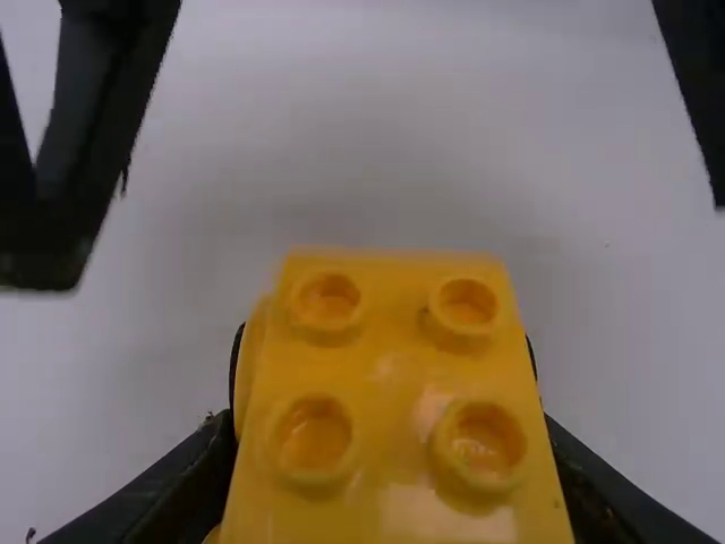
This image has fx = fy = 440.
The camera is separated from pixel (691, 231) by 15.6 centimeters.
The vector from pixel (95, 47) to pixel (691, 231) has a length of 18.1 centimeters.
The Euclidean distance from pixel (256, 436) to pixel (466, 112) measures 18.2 centimeters.
